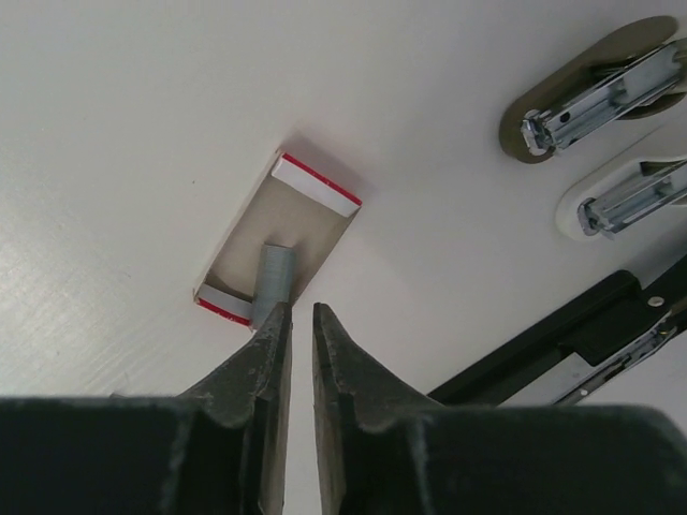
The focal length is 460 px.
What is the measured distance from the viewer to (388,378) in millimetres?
88

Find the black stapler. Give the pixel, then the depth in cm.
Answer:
(600, 332), 23.3 cm

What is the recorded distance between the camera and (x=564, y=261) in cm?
23.1

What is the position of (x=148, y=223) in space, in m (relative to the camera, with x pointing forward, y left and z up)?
(0.169, 0.074, 0.013)

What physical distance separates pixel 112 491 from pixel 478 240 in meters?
0.200

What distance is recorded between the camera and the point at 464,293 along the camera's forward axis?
223 millimetres

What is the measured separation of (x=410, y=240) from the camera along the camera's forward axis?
20.3 centimetres

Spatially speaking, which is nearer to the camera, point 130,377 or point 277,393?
point 277,393

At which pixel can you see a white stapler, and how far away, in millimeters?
(664, 181), 205 millimeters

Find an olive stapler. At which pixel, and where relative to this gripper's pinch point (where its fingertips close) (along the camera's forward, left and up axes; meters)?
[588,91], offset (0.029, -0.104, 0.079)

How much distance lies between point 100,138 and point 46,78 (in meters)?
0.024

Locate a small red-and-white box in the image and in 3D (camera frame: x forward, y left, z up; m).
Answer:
[309, 220], at (0.186, 0.014, 0.015)

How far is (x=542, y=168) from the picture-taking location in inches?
8.08

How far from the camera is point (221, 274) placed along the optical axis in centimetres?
18.5

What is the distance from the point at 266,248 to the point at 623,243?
0.175m

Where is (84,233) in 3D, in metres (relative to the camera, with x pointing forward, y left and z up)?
(0.164, 0.096, 0.009)

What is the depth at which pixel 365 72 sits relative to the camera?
16.7 centimetres

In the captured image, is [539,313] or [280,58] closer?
[280,58]

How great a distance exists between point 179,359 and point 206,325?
21 mm

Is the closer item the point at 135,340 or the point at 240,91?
the point at 240,91

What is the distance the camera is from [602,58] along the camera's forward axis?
0.574 feet
